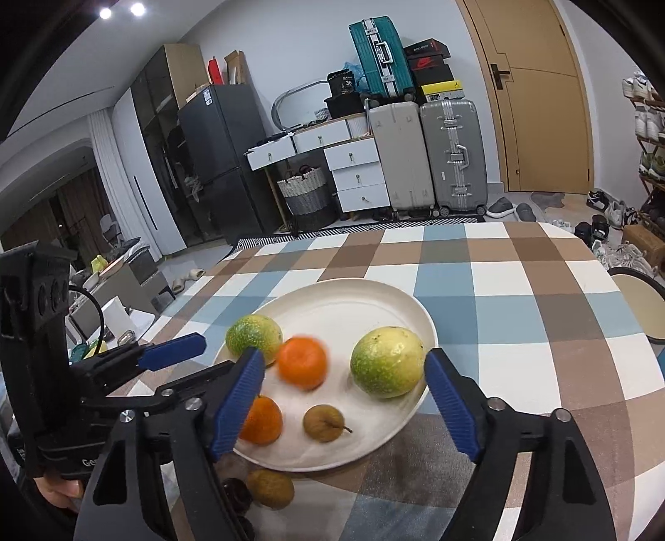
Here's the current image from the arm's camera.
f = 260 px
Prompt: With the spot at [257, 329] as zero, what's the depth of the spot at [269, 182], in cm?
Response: by 175 cm

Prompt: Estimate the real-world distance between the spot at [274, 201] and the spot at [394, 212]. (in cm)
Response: My estimate is 109 cm.

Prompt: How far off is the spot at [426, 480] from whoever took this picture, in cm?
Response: Depth: 12 cm.

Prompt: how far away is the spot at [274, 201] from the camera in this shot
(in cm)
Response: I'd estimate 214 cm.

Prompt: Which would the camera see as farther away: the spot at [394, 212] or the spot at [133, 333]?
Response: The spot at [394, 212], I'd say.

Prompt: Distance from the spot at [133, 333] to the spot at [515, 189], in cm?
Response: It comes to 253 cm.

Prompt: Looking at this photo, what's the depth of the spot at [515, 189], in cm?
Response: Estimated at 167 cm.

